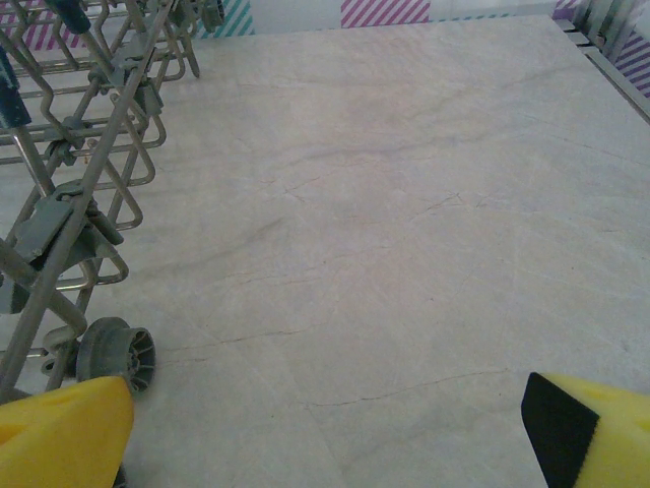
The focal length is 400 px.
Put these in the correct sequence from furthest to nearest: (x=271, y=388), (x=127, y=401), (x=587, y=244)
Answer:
(x=587, y=244), (x=271, y=388), (x=127, y=401)

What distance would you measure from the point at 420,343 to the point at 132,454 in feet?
0.404

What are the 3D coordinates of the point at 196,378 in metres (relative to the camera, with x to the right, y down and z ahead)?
(-0.052, 0.056, 0.168)

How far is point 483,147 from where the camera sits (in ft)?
0.831

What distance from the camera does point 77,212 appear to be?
129 millimetres

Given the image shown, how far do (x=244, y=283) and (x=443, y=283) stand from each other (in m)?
0.097

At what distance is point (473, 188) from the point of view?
230mm

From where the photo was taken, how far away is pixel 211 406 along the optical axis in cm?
16.1

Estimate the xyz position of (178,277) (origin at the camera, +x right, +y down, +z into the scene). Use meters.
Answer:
(-0.072, 0.016, 0.203)

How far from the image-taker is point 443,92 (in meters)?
0.297

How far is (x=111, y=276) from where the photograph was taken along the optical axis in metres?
0.197

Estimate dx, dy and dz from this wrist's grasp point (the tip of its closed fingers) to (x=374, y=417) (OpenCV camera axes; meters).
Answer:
(0.019, 0.032, 0.062)

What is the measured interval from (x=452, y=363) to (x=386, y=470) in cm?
5.0

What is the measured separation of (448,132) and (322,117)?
87 millimetres

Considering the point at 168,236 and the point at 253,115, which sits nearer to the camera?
the point at 168,236

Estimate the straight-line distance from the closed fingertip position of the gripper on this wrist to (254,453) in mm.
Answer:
75

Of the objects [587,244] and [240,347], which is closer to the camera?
[240,347]

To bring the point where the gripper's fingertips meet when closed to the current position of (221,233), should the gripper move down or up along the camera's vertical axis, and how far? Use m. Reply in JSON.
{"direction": "up", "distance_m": 0.042}

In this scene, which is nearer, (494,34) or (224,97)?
(224,97)

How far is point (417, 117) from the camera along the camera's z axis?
278mm

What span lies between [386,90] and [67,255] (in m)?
0.251

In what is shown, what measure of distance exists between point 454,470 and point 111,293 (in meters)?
0.172

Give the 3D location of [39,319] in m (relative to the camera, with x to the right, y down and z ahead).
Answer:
(-0.079, 0.021, 0.111)

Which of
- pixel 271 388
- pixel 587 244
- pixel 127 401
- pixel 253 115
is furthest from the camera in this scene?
pixel 253 115

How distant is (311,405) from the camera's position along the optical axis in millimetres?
159

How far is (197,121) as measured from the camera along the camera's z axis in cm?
29.0

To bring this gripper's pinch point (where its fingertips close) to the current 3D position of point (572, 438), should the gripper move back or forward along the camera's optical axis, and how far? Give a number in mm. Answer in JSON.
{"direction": "back", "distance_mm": 17}
